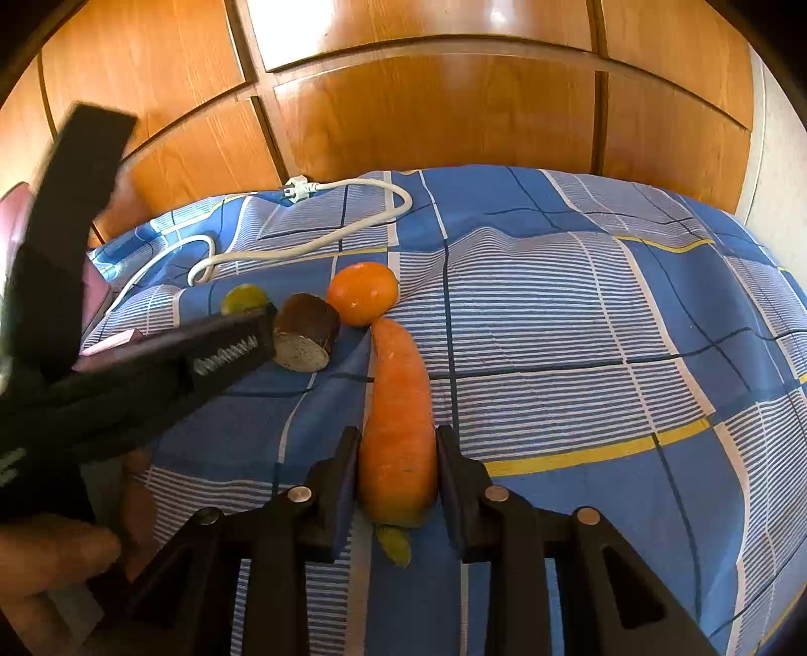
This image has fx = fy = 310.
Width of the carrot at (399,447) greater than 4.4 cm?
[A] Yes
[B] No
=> B
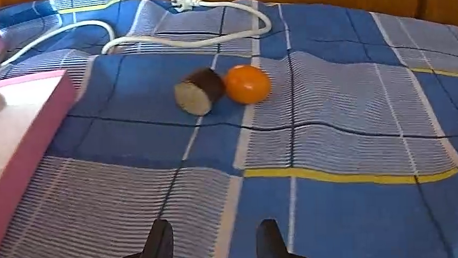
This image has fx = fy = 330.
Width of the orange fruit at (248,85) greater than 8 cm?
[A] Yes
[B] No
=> B
